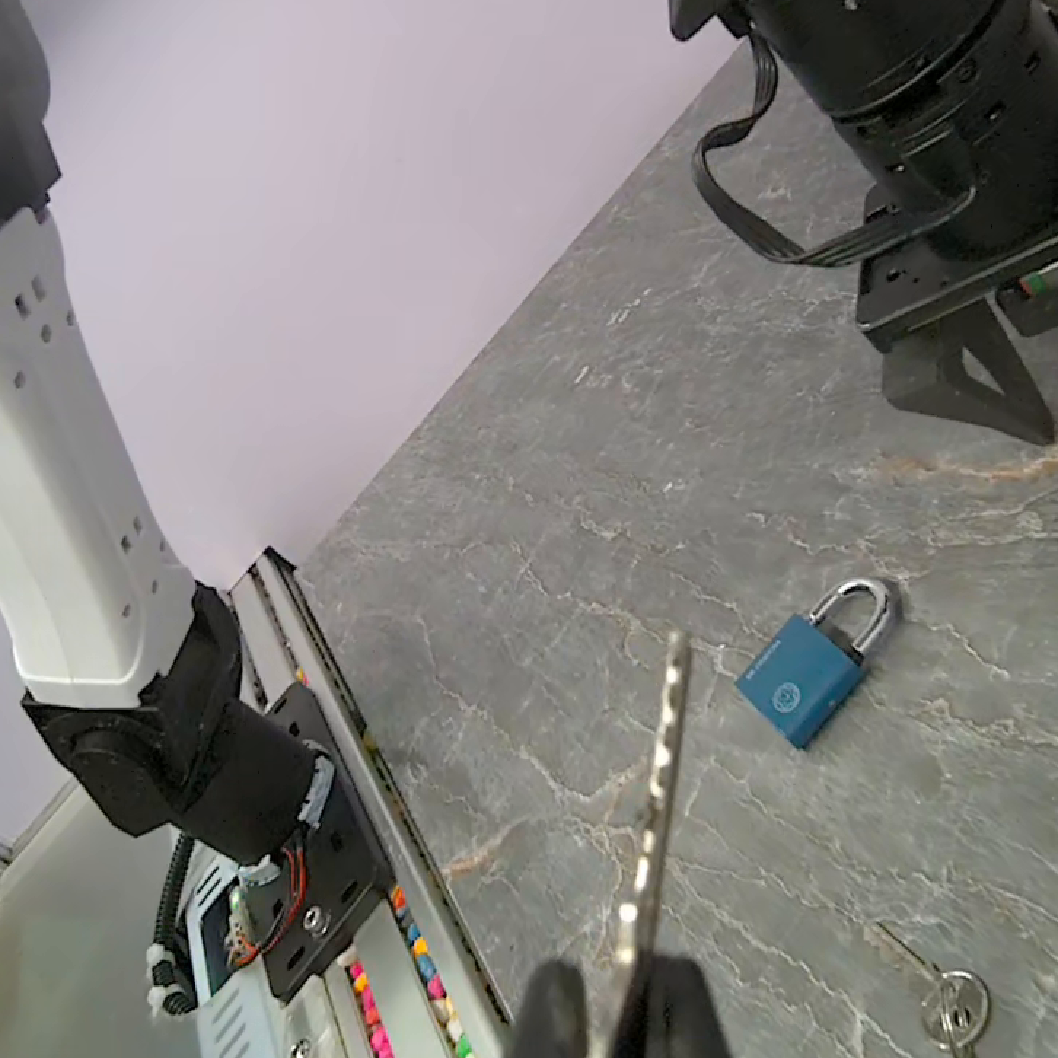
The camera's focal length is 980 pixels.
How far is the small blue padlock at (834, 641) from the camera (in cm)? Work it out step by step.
Actual span ≈ 6.5 cm
Edges: (767, 718), (886, 582)
Span in pixels = √((886 − 767)² + (718 − 582)²) = 181 px
Distance = focal length × actual span ÷ span in pixels = 980 × 6.5 ÷ 181 = 35.2 cm
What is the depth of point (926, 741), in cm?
31.5
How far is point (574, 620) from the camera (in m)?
0.475
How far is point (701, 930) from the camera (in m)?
0.326
